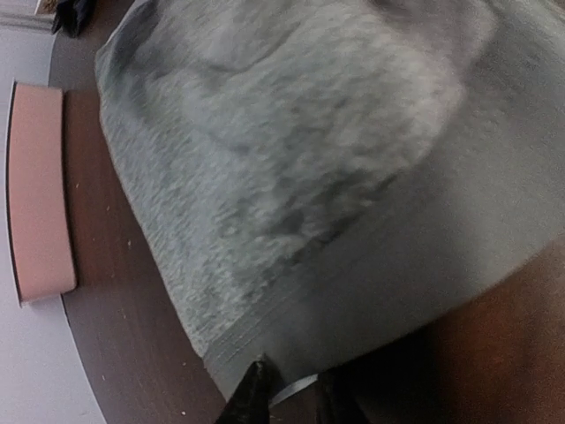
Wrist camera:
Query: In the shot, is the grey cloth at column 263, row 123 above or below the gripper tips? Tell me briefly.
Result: The grey cloth at column 263, row 123 appears above the gripper tips in the shot.
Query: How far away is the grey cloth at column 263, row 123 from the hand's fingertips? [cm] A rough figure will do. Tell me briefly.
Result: I'd put it at 8 cm.
